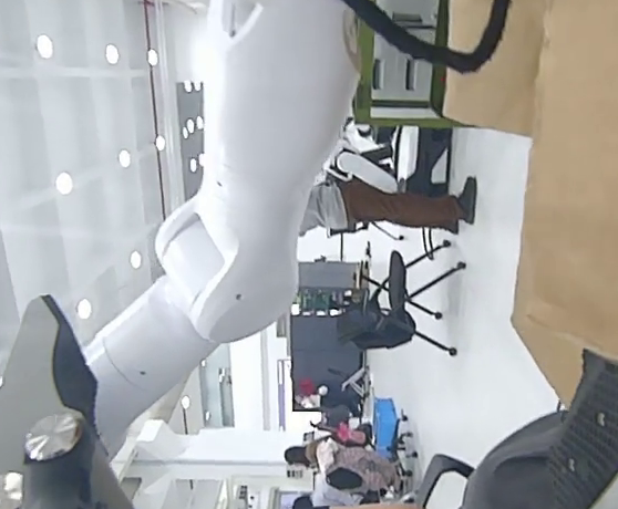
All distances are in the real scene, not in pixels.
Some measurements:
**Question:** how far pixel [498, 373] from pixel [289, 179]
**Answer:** 94.6in.

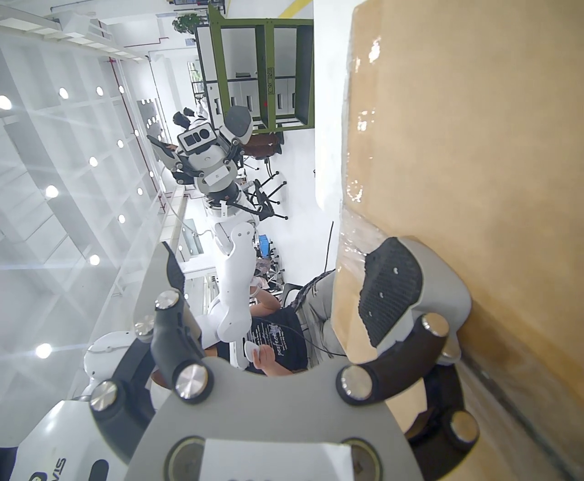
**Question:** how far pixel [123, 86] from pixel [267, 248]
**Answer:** 215.0in.

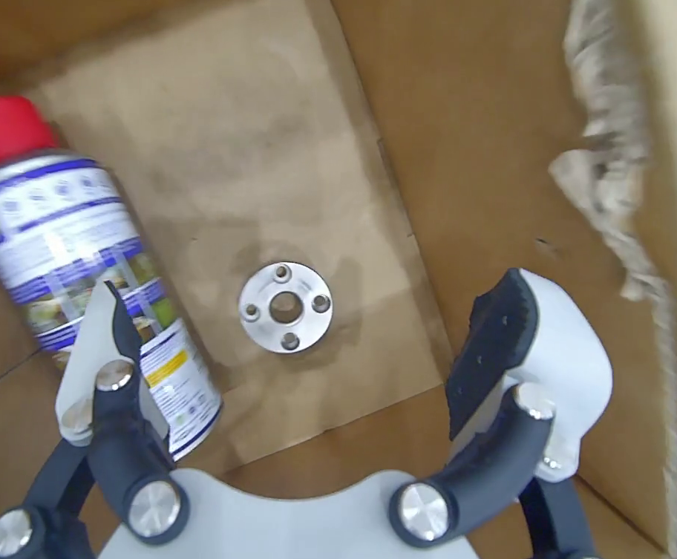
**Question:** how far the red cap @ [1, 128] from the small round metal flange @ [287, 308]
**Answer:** 6.7in.

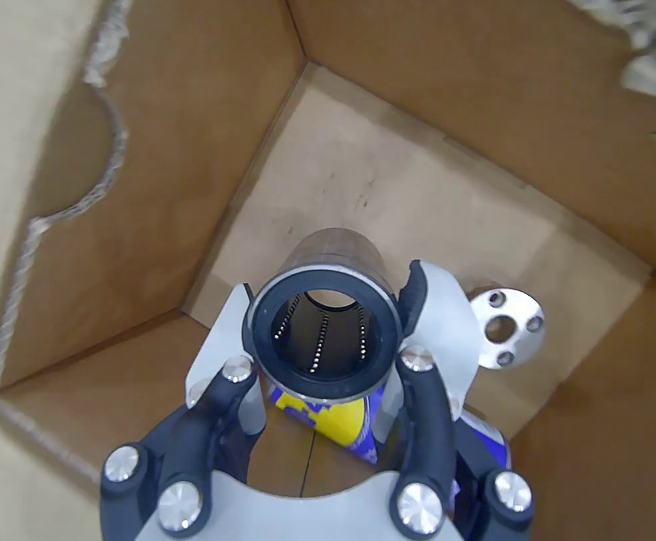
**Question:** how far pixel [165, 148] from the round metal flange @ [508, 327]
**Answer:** 9.0in.

